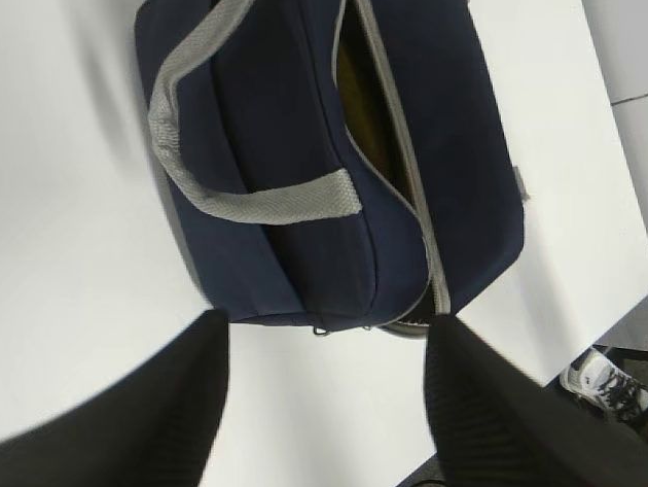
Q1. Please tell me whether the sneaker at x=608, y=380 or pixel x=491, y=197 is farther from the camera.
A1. sneaker at x=608, y=380

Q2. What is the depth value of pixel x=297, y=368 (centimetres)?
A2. 42.0

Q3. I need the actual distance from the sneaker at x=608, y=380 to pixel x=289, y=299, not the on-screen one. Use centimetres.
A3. 100.4

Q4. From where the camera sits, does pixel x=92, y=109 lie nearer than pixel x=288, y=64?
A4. No

